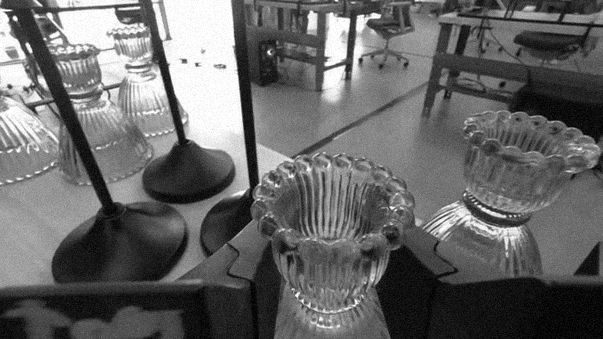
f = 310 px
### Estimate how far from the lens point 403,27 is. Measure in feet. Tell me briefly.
12.2 feet, roughly.

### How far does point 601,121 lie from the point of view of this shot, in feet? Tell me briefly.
Point 601,121 sits about 5.7 feet away.

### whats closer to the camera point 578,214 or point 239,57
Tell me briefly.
Point 239,57, by the look of it.

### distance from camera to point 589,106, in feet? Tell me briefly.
The camera is 5.8 feet from point 589,106.

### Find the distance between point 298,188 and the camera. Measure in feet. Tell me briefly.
Somewhere near 0.3 feet.

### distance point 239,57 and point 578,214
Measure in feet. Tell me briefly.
7.4 feet

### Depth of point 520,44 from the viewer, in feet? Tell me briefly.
8.8 feet from the camera.

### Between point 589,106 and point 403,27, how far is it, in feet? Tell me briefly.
The distance is about 7.9 feet.

